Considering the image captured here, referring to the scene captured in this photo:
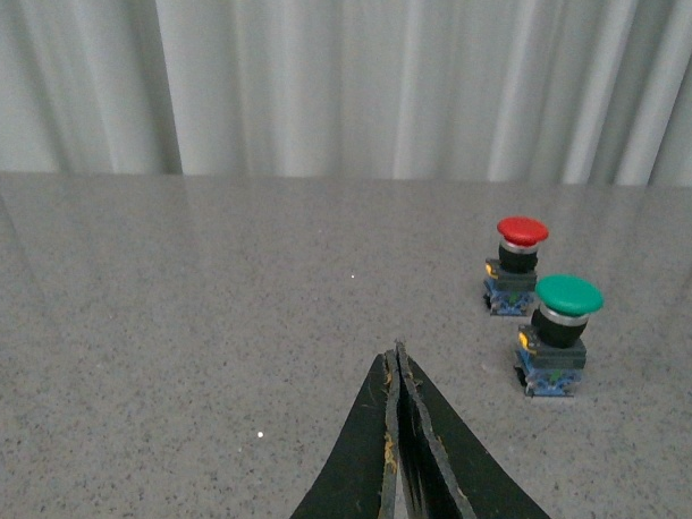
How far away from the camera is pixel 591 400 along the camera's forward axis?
29.2cm

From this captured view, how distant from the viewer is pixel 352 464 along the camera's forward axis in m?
0.066

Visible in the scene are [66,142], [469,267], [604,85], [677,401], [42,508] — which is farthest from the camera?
[66,142]

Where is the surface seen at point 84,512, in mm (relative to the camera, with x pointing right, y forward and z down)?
(-131, 223, 127)

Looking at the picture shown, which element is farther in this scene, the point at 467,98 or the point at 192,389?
the point at 467,98

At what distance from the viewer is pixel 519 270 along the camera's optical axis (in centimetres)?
35.7

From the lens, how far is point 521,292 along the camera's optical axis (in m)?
0.365

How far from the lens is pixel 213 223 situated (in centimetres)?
54.0

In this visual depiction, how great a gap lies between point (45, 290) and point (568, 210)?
1.950 feet

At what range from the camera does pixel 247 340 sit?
0.345 metres

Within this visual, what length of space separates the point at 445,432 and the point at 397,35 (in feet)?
1.990

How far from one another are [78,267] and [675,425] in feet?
1.655

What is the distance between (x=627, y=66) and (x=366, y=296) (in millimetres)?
510

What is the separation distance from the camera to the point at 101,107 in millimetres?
638

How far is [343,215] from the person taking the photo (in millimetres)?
564

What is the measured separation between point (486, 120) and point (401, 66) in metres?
0.145

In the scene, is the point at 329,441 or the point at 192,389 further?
the point at 192,389

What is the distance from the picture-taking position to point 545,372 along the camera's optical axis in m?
0.284

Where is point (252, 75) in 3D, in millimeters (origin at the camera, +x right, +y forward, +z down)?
(-130, 632, -257)

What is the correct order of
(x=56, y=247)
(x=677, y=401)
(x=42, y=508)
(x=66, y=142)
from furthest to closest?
(x=66, y=142)
(x=56, y=247)
(x=677, y=401)
(x=42, y=508)

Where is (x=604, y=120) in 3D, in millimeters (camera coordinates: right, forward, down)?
(362, 635, -195)

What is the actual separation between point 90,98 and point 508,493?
746 mm

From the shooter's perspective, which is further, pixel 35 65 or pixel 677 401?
pixel 35 65
